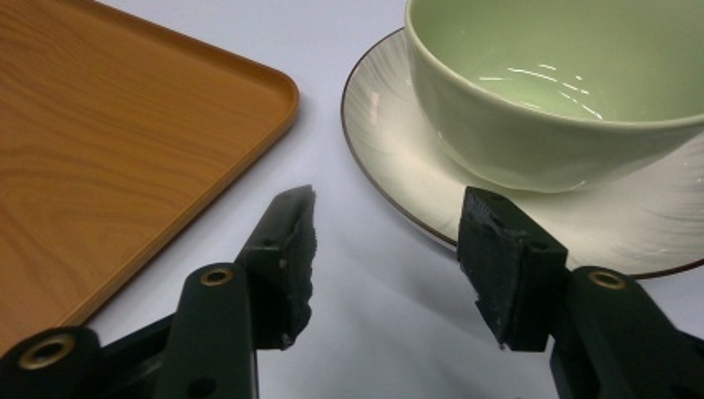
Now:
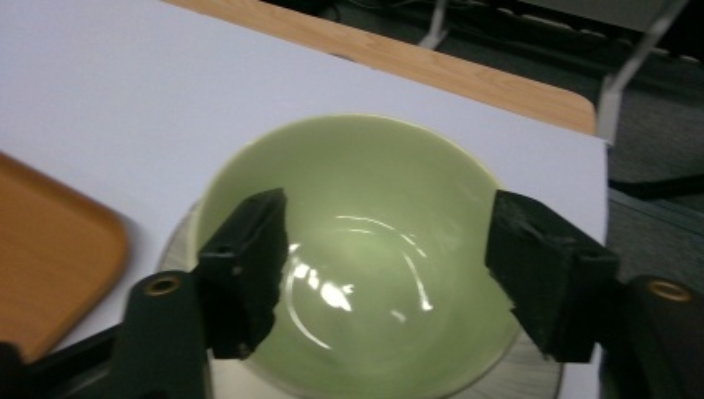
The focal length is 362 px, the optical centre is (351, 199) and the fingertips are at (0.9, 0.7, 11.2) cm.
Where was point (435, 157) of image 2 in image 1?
out of view
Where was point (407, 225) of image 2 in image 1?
[569, 72]
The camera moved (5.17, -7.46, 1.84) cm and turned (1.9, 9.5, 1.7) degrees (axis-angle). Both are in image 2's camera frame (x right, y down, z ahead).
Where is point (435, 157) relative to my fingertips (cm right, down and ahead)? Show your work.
Match in image 1: out of view, so can't triangulate
Depth by eye ≈ 16.8 cm
Right of the camera = (x - centre x) * depth / focal length = (435 - 351) * 16.8 / 362 = 3.9 cm
Down from the camera = (y - centre y) * depth / focal length = (157 - 199) * 16.8 / 362 = -1.9 cm
Offset = (right, down, depth) - fingertips = (3.9, -1.9, 16.8) - (0.9, 0.7, 11.2) = (3.0, -2.6, 5.6) cm
Would the fingertips close on that exact spot? no
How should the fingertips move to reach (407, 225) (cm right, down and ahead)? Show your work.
Match in image 1: (569, 72)
Lens distortion: small
Corrected for the turn = (569, 72) rotated by (-1.9, -9.5, -1.7) degrees = (489, 90)
Shift in y = 90 - 225 = -135 px
Pixels from centre = 90 - 199 = -109 px
Depth = (focal length * move down - pixels from centre * move ahead) / shift = (362 * (-7.46) - (-109) * 1.84) / (-135) = (-2700.52 - (-200.56)) / (-135) = -2499.96 / (-135) = 18.5 cm
Right of the camera = (x - centre x) * depth / focal length = (407 - 351) * 18.5 / 362 = 2.9 cm
Down from the camera = (y - centre y) * depth / focal length = (225 - 199) * 18.5 / 362 = 1.3 cm
Offset = (right, down, depth) - fingertips = (2.9, 1.3, 18.5) - (0.9, 0.7, 11.2) = (2.0, 0.6, 7.3) cm
Would the fingertips close on that exact spot? no
